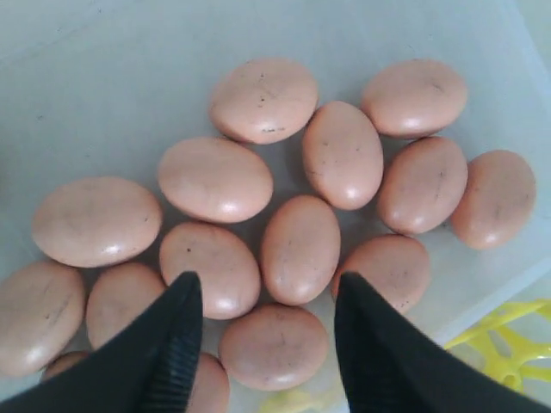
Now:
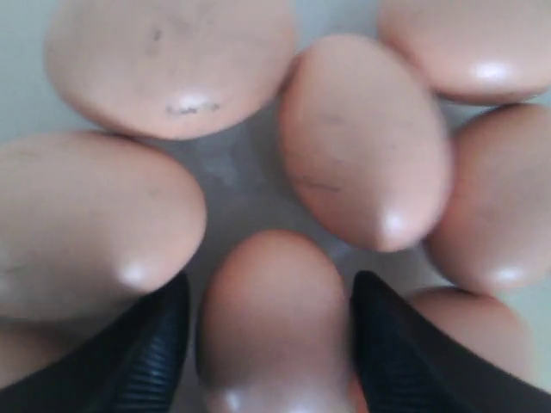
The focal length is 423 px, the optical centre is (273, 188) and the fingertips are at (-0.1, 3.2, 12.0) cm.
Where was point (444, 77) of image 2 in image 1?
[388, 126]
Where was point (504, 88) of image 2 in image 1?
[418, 130]
